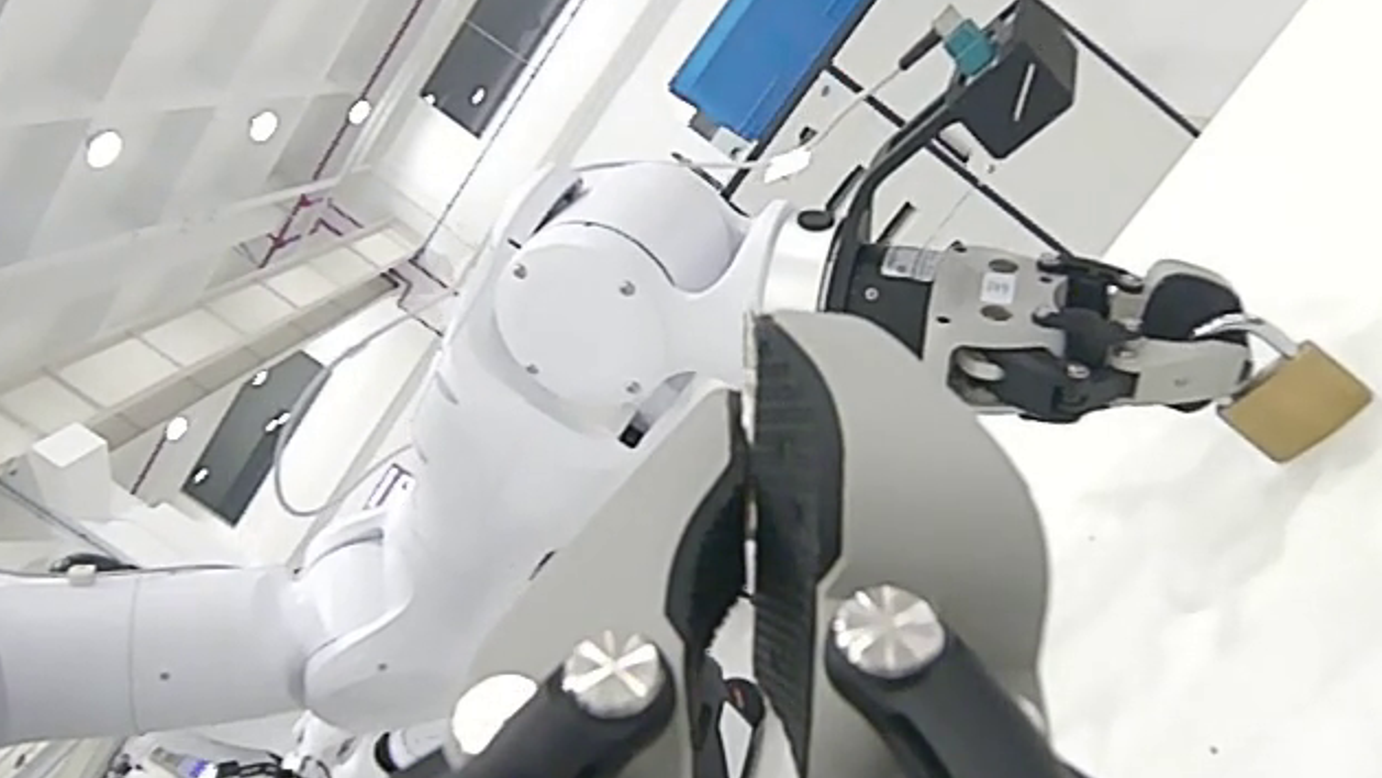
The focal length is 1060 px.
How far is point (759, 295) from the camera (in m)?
0.41
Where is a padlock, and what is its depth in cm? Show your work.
Location: (1297, 401)
Endpoints: (1234, 427), (1304, 343)
Size in the image = sqrt((1304 - 1234)**2 + (427 - 343)**2) = 109 px
Real size ~ 3.9 cm
Distance from the camera = focal length * real size / size in the image = 1060 * 3.9 / 109 = 37.9 cm
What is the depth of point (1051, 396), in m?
0.38
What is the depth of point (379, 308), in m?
6.20
